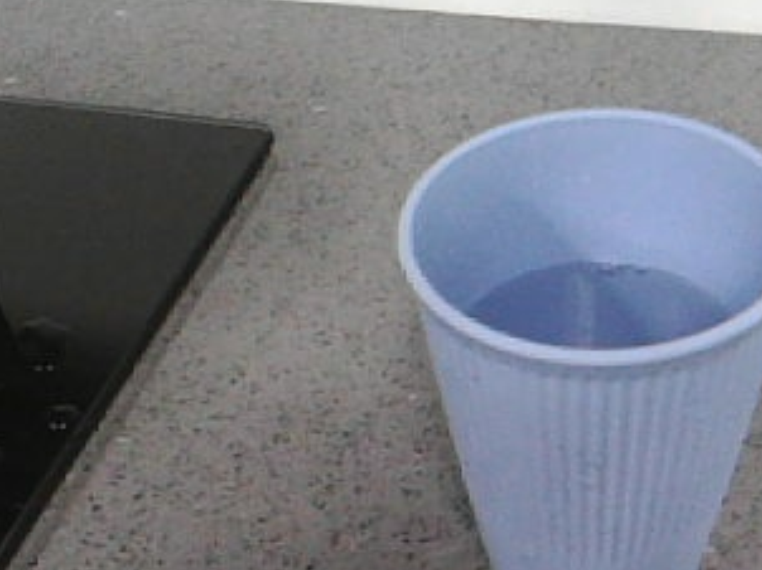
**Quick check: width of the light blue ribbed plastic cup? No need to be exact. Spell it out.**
Seven centimetres

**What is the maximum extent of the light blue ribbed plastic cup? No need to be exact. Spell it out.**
Eleven centimetres

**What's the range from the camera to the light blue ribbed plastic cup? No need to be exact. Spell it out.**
Twenty-two centimetres

